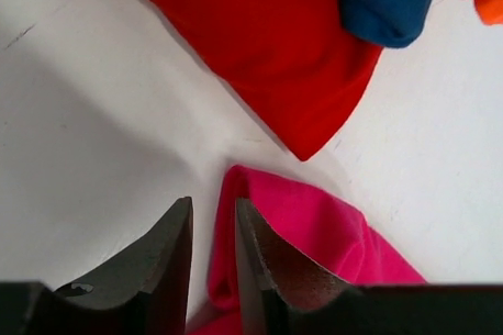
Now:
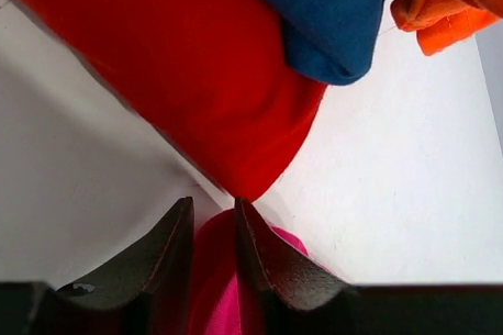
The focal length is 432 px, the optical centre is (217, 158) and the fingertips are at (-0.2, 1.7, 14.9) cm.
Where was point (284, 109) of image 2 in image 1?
[339, 68]
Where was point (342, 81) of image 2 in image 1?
[395, 44]
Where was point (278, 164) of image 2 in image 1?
[332, 122]
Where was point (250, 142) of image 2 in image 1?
[307, 97]
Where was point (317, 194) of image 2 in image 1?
[375, 163]
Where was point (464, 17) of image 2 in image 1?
out of view
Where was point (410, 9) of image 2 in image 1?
out of view
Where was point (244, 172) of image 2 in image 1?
[300, 129]
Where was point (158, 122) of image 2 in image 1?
[225, 74]
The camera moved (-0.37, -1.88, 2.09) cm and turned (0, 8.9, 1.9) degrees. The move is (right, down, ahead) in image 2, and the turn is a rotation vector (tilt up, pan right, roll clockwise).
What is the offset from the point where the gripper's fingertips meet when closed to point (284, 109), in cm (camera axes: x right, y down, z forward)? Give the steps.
Match in image 1: (339, 68)
Lens distortion: small
Without the rotation = (339, 68) rotated by (0, -8.9, -1.9) degrees = (266, 68)
Parallax in y = 68 - 109 = -41 px
Pixels from centre = 68 - 158 = -90 px
Depth = (focal length · move down - pixels from centre · move ahead) / parallax = (432 · (-1.88) - (-90) · 2.09) / (-41) = (-812.16 - (-188.1)) / (-41) = -624.06 / (-41) = 15.2 cm
Right of the camera = (x - centre x) · depth / focal length = (284 - 217) · 15.2 / 432 = 2.4 cm
Down from the camera = (y - centre y) · depth / focal length = (109 - 158) · 15.2 / 432 = -1.7 cm
From the fingertips = (right, down, depth) - fingertips = (2.4, -1.7, 15.2) - (-0.2, 1.7, 14.9) = (2.6, -3.4, 0.3) cm
Between the fingers? no
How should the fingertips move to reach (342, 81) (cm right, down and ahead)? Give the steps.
Match in image 1: (395, 44)
Lens distortion: small
Without the rotation = (395, 44) rotated by (0, -8.9, -1.9) degrees = (317, 45)
Parallax in y = 45 - 81 = -36 px
Pixels from centre = 45 - 158 = -113 px
Depth = (focal length · move down - pixels from centre · move ahead) / parallax = (432 · (-1.88) - (-113) · 2.09) / (-36) = (-812.16 - (-236.17)) / (-36) = -575.99 / (-36) = 16.0 cm
Right of the camera = (x - centre x) · depth / focal length = (342 - 217) · 16.0 / 432 = 4.6 cm
Down from the camera = (y - centre y) · depth / focal length = (81 - 158) · 16.0 / 432 = -2.9 cm
From the fingertips = (right, down, depth) - fingertips = (4.6, -2.9, 16.0) - (-0.2, 1.7, 14.9) = (4.8, -4.6, 1.1) cm
Between the fingers? no
